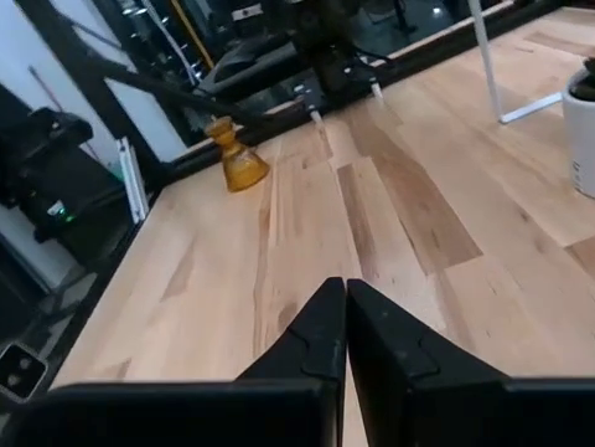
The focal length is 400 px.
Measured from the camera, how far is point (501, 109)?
43.5cm

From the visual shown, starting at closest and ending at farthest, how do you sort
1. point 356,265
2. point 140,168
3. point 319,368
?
point 319,368
point 356,265
point 140,168

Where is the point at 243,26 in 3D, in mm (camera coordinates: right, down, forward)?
(-65, -237, 485)

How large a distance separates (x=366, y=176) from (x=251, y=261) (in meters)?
0.160

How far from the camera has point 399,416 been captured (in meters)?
0.062

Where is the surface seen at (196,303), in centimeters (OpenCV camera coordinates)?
(-9.9, 7.8, 39.5)

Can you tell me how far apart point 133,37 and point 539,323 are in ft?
12.756

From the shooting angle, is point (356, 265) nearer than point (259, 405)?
No

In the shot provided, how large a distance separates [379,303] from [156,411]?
60mm

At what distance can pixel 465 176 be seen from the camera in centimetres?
36.9

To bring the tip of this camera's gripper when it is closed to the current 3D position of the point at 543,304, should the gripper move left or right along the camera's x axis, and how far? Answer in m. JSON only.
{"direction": "right", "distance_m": 0.135}

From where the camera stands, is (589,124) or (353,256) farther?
(353,256)

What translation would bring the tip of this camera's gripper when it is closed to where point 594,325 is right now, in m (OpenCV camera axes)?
(0.150, 0.037, 0.104)

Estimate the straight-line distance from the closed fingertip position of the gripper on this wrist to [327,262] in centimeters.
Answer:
25.0

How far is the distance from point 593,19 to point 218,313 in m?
0.616

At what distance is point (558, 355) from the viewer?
0.210 m

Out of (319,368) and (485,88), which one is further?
(485,88)

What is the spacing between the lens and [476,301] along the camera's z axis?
25.7 cm

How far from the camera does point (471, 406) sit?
0.040 meters

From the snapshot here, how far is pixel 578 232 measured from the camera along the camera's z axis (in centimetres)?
26.3

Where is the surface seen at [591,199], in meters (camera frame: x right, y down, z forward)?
(0.213, -0.018, 0.281)

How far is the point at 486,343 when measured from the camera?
0.234m

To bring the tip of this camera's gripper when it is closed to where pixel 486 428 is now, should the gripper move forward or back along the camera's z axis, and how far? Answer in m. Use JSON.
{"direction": "back", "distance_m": 0.071}

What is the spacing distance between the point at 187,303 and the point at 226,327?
2.93 inches

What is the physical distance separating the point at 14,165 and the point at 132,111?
244mm

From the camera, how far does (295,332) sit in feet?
0.239

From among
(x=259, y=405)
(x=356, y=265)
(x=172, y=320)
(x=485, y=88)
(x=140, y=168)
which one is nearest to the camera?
(x=259, y=405)
